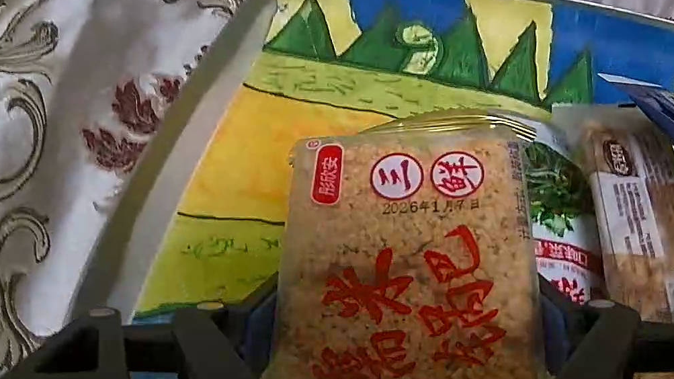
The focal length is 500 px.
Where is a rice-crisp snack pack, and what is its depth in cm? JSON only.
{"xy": [408, 273], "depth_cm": 12.6}
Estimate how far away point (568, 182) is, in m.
0.203
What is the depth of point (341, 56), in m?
0.285
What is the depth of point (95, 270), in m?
0.162
